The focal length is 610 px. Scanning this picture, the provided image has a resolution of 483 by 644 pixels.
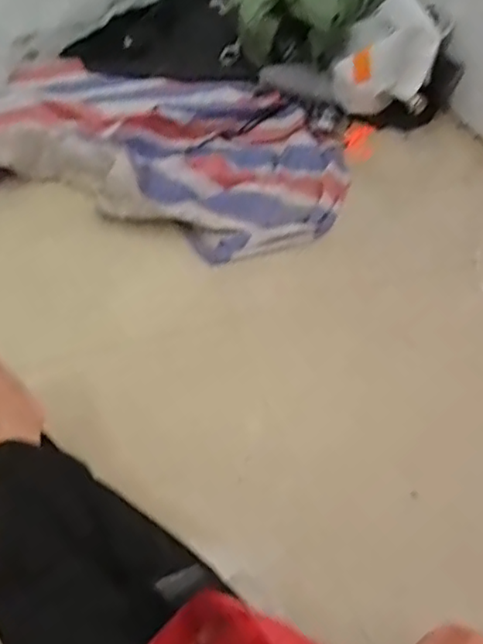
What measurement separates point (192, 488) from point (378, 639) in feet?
0.94

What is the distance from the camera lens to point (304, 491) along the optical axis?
32.07 inches

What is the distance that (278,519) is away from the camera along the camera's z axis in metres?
0.81

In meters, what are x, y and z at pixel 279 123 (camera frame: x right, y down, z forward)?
(0.094, -0.487, 1.481)

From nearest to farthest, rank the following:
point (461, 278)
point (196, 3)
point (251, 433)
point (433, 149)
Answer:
1. point (251, 433)
2. point (461, 278)
3. point (433, 149)
4. point (196, 3)

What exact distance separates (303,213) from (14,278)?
57.6cm

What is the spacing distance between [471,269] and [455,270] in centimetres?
2.7

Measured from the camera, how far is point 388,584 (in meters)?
0.76

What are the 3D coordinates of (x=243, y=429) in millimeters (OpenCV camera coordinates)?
(3, 149, 847)

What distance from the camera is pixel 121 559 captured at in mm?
541

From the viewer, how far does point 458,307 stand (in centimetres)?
105.5

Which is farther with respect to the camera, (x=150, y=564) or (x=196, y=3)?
(x=196, y=3)

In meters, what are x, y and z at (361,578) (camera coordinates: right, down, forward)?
(0.149, 0.317, 0.766)

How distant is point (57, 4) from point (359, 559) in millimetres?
1895

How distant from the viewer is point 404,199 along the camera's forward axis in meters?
1.27

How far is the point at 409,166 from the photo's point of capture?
1.36 metres

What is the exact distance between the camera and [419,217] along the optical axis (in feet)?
3.80

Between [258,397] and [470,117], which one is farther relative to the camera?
[470,117]

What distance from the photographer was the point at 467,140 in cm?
143.8

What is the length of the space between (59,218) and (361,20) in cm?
95.6

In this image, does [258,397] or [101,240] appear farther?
[101,240]

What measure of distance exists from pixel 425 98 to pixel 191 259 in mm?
683

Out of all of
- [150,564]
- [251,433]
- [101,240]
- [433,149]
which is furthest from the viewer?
[433,149]
